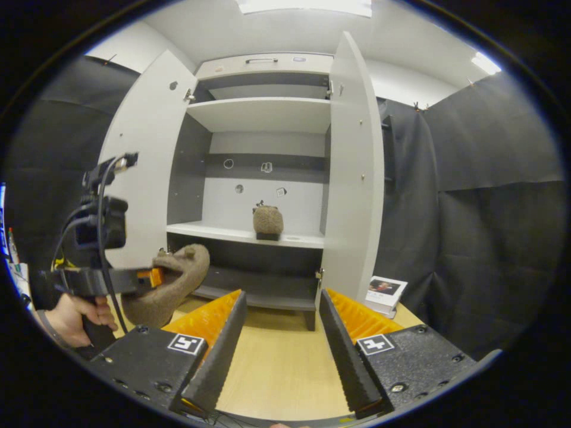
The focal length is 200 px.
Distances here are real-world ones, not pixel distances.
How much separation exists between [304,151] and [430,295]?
1228 millimetres

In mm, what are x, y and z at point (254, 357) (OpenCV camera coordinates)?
(-70, 382, 320)

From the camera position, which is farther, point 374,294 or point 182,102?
point 374,294

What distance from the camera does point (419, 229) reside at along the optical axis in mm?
928

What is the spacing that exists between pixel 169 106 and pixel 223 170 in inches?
15.55

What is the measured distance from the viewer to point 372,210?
0.210 metres

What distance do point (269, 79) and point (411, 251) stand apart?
122.2 cm

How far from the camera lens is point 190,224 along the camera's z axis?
22.86 inches

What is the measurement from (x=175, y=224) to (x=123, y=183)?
0.830 ft

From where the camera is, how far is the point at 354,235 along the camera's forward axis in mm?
260

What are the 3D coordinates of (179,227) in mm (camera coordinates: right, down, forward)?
(-316, 44, 503)

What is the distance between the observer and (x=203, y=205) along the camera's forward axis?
0.749 m

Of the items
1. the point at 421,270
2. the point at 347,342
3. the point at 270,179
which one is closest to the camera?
the point at 347,342

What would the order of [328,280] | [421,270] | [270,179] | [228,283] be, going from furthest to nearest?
[421,270], [270,179], [228,283], [328,280]

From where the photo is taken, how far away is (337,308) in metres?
0.113

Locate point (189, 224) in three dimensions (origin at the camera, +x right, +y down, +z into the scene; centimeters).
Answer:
(-32.8, 3.9, 59.2)

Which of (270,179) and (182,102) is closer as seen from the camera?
(182,102)

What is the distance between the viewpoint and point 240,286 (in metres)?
0.520

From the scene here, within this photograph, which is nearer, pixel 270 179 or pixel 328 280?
pixel 328 280

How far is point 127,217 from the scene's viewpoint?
32.6 cm

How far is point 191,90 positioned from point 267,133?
378 millimetres

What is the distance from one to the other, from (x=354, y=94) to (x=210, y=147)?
665mm

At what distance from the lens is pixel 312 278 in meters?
0.628
